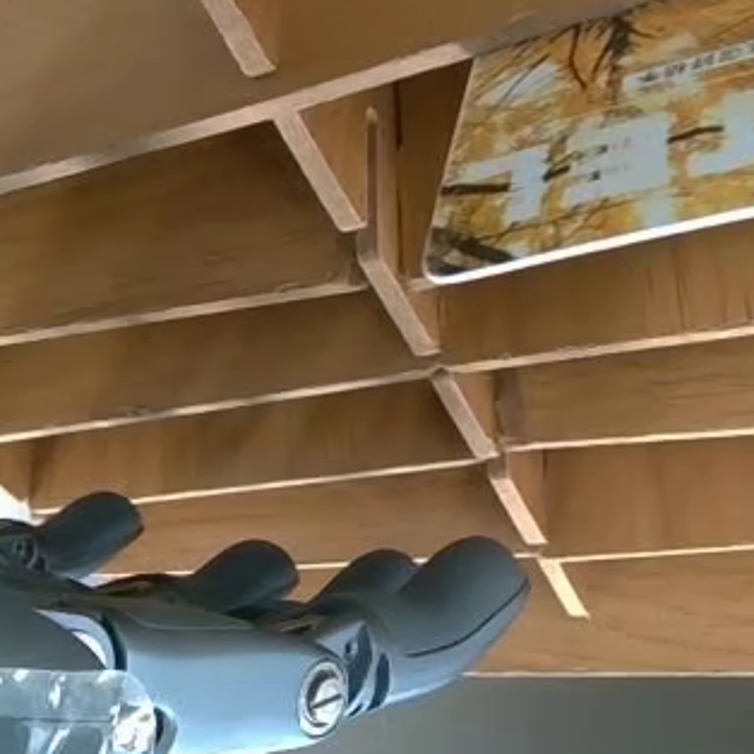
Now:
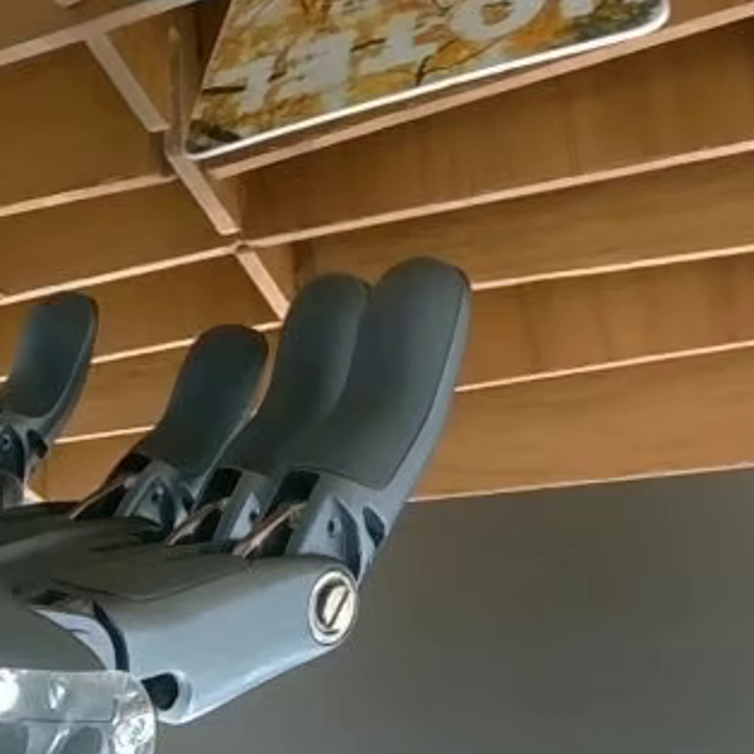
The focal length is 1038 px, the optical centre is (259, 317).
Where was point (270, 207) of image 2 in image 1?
[478, 326]
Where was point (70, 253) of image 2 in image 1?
[232, 367]
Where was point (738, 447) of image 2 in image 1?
out of view
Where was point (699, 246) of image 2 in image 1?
out of view
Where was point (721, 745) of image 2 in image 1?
out of view
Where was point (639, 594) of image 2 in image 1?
out of view
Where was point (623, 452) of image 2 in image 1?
out of view
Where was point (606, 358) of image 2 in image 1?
out of view
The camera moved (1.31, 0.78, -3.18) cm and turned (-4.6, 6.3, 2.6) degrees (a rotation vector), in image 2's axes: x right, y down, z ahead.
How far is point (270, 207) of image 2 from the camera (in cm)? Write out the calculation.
In image 1: (478, 326)
Lens distortion: small
With the camera's turn undone = (478, 326) rotated by (4.6, -6.3, -2.6) degrees = (360, 236)
Disparity in x = 360 - 270 = 90 px
Pixels from centre = 360 - 259 = 101 px
Depth = (focal length * move right - pixels from centre * move ahead) / disparity = (1038 * 1.31 - 101 * (-3.18)) / 90 = (1359.78 - (-321.18)) / 90 = 1680.96 / 90 = 18.7 cm
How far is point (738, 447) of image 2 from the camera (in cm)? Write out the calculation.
In image 1: out of view, so can't triangulate
Estimated depth: about 21.4 cm
